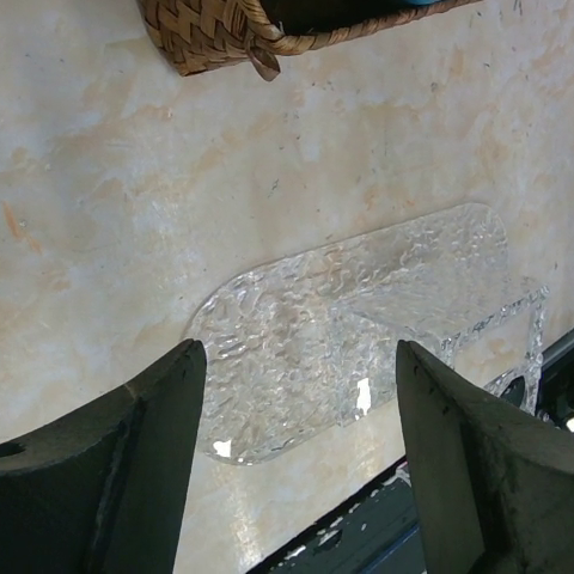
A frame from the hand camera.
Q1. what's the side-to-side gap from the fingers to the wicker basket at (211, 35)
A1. left by 0.032 metres

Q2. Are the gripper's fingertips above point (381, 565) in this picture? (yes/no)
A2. yes

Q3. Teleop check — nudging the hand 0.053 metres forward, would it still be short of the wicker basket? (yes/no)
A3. yes

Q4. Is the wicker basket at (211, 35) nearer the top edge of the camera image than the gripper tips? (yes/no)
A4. yes

